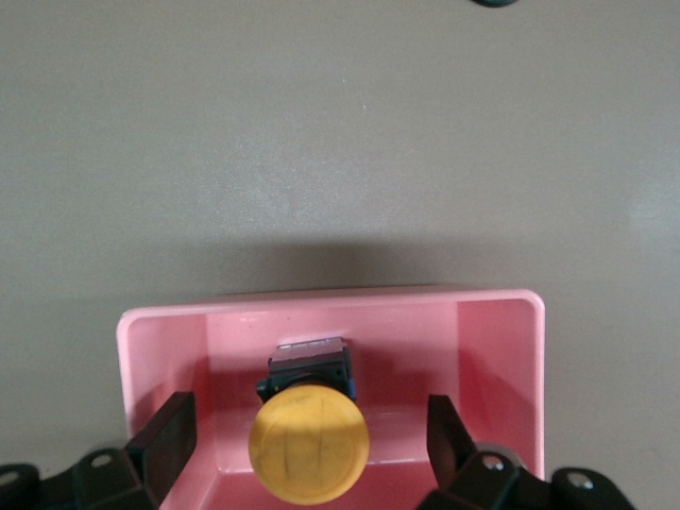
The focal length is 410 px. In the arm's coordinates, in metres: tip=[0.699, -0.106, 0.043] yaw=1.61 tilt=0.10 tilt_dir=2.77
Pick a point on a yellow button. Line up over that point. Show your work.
Yellow button: at (309, 443)
Spot straight below the gripper: (315, 406)
Offset right in the picture ≈ -0.001 m
Offset up in the picture ≈ 0.001 m
Picture right, in the arm's axes = (cos(yaw), sin(yaw)) = (cos(1.61), sin(1.61)) = (-0.039, 0.999)
Picture up, in the arm's axes = (-sin(yaw), cos(yaw)) = (-0.999, -0.039)
Move = offset right × picture right + offset up × picture up = -0.001 × (-0.039, 0.999) + 0.001 × (-0.999, -0.039) = (-0.001, -0.001) m
Goal = tip + move = (0.699, -0.106) + (-0.001, -0.001) = (0.698, -0.107) m
Distance to move = √((-0.001)² + (-0.001)²) = 0.001 m
Lined up to begin with (within 0.02 m)? 0.001 < 0.02, so yes
